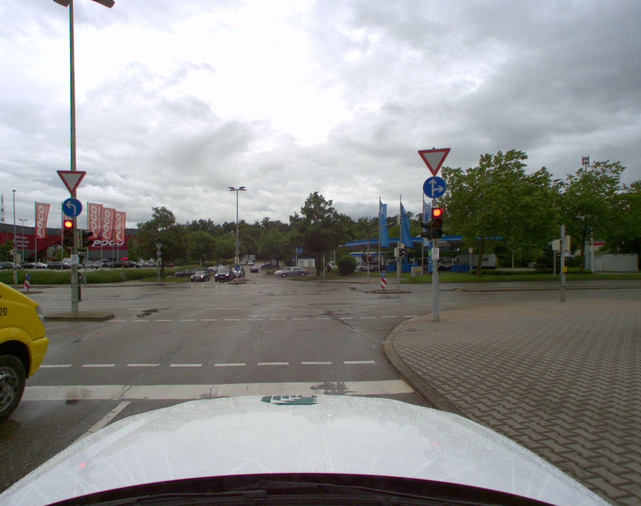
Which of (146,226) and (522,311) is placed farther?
(146,226)

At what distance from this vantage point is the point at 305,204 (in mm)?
46433

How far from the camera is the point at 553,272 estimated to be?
4466 centimetres

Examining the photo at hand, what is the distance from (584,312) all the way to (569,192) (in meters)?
38.7

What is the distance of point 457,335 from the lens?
7.28 m

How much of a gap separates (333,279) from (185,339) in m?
34.4

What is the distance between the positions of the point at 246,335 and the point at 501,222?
99.3 feet

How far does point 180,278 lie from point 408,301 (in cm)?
3719

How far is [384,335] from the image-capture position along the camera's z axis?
7.91 metres

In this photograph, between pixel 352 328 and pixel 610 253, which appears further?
pixel 610 253

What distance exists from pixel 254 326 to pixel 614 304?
1273cm

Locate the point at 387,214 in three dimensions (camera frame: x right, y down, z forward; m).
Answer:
(8.53, -4.99, 46.65)

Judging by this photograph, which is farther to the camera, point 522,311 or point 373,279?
point 373,279

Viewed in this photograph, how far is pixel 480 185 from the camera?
1339 inches

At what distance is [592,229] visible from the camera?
4285cm

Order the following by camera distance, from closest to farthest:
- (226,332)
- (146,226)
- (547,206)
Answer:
(226,332)
(547,206)
(146,226)

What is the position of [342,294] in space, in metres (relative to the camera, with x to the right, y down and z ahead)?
(1.13, 2.39, 19.69)

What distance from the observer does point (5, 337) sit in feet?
10.0

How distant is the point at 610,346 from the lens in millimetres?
6143

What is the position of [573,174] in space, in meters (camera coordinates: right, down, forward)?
(27.13, -8.39, 40.80)

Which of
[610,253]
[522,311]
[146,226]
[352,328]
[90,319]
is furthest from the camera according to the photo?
[610,253]

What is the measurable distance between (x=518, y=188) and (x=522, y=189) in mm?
808

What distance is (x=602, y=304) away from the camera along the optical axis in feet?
43.8
